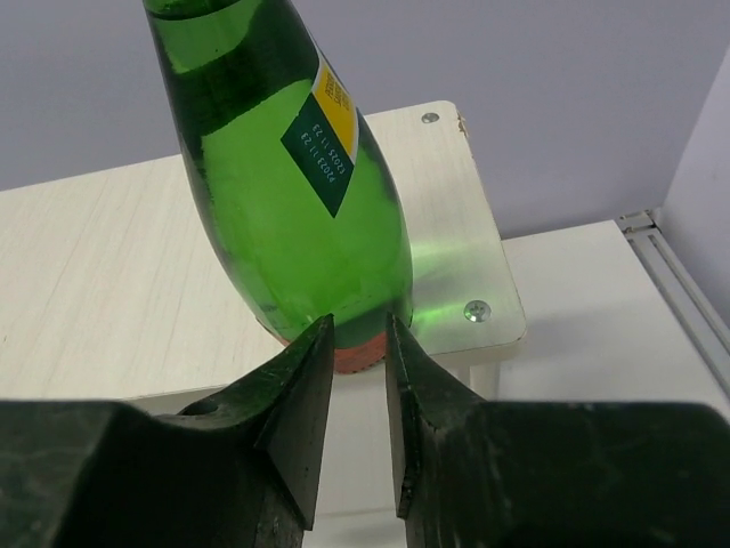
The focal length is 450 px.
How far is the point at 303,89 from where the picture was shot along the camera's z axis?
11.0 centimetres

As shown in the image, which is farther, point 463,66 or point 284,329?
point 463,66

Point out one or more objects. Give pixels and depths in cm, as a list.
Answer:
- top board (104, 275): 27.0 cm

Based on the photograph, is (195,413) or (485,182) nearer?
(195,413)

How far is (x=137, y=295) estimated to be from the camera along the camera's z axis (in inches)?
10.04

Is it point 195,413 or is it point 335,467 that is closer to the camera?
point 195,413

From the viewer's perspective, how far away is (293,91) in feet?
0.35

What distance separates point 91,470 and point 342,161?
0.10 metres

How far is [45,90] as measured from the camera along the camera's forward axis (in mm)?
451

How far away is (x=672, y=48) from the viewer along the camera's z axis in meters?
0.48

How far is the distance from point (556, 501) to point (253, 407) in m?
0.06

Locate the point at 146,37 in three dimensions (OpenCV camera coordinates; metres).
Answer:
(-0.217, -0.223, 0.422)

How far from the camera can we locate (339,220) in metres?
0.13

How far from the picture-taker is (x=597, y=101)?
0.52m

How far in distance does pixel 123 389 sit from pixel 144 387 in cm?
1.1

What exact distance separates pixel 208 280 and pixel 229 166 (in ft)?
0.50

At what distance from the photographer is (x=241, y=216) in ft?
0.40

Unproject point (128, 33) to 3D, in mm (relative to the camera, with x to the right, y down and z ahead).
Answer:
(-232, -224, 418)
